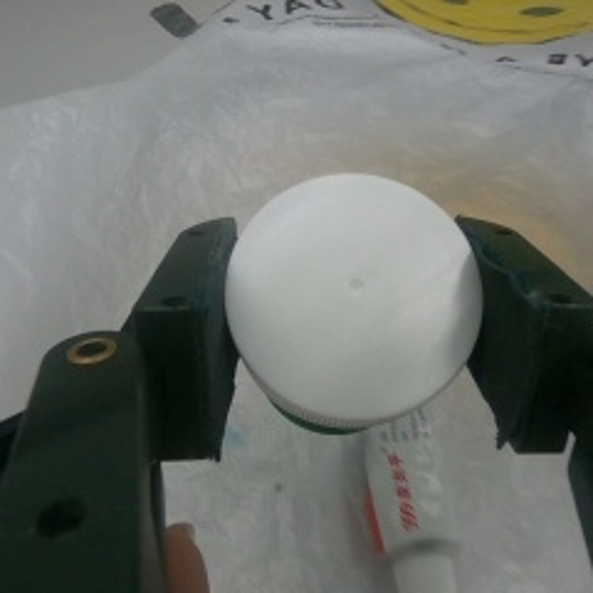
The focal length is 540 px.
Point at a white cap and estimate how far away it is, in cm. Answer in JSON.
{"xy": [423, 569], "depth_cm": 13.0}
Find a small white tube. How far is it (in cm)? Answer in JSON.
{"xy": [413, 520], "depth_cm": 13.5}
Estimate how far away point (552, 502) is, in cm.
15.4
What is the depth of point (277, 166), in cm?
23.9
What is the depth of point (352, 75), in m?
0.29
